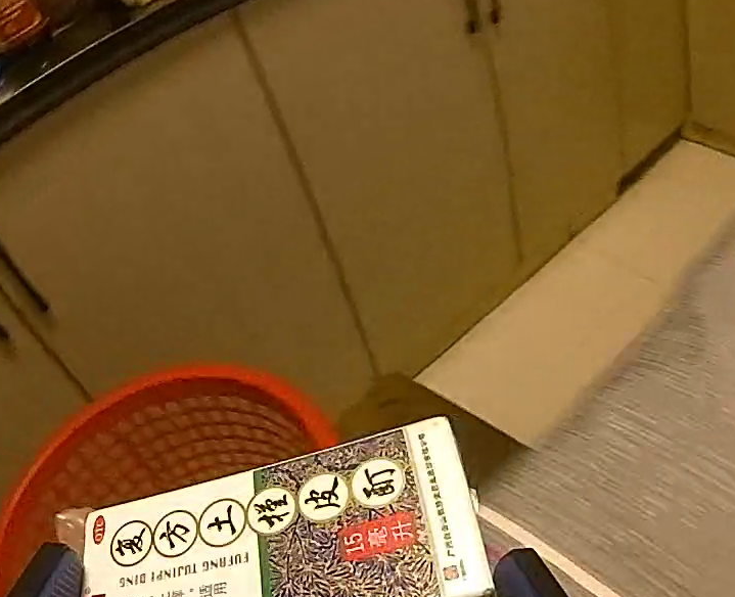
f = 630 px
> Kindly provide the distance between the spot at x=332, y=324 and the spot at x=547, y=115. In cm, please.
57.1
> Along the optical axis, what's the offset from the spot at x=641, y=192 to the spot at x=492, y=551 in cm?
-126.4
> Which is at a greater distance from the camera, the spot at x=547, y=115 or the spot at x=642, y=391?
spot at x=547, y=115
